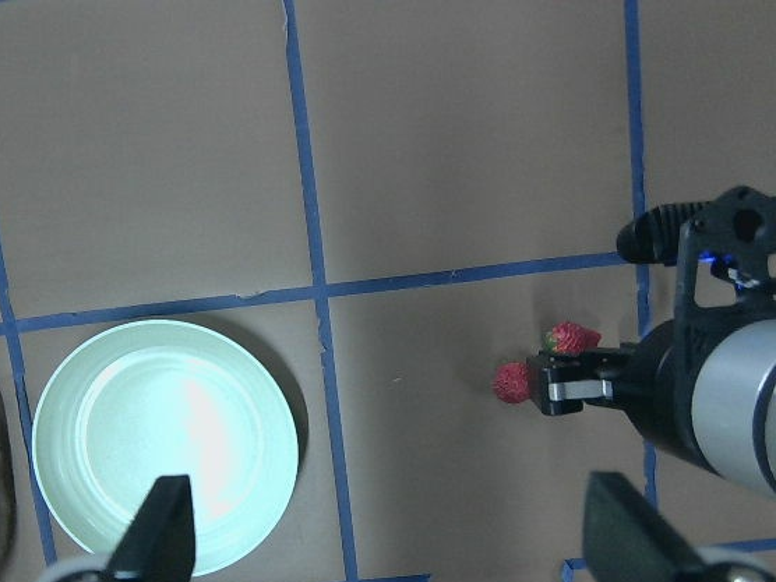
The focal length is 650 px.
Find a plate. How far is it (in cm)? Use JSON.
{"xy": [154, 398], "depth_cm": 49.6}
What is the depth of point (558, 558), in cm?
51.4
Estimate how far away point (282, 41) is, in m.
0.464
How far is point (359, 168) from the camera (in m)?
0.475
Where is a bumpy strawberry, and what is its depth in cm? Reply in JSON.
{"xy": [570, 338], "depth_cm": 47.0}
